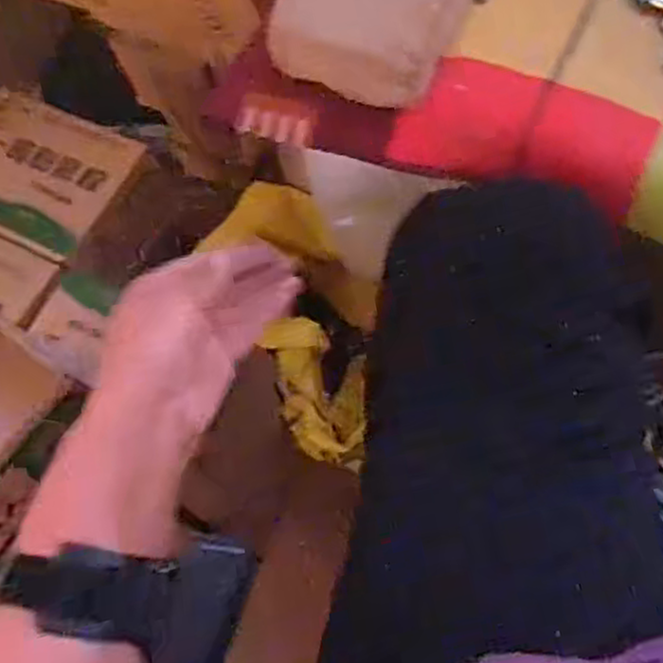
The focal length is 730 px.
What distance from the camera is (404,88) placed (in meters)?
0.464

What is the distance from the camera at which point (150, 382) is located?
39.1 centimetres

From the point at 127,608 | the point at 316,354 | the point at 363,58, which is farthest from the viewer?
the point at 316,354

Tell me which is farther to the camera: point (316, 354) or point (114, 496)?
point (316, 354)

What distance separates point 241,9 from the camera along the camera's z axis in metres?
0.589

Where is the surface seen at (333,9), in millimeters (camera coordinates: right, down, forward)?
(2, -208, 456)

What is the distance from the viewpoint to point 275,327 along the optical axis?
0.694 metres

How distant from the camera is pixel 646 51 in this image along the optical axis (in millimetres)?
494

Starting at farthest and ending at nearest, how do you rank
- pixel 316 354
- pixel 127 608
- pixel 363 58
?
pixel 316 354, pixel 363 58, pixel 127 608

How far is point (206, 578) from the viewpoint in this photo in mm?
377

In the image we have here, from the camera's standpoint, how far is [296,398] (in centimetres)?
71.8

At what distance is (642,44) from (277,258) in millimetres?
307

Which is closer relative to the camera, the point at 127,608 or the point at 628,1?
the point at 127,608

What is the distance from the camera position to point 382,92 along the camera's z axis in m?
0.474

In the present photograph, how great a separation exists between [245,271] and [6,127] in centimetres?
38.9

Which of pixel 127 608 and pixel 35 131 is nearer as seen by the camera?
pixel 127 608

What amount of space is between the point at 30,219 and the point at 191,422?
36.9cm

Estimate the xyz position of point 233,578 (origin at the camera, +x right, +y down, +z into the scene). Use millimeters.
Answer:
(-47, 120, 381)

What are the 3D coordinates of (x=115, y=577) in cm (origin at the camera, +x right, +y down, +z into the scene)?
(-9.8, 11.2, 36.2)

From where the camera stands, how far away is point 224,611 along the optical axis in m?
0.378

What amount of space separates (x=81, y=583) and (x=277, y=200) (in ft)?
1.451

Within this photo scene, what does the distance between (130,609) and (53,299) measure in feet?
1.132

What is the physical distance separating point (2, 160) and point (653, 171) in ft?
1.889
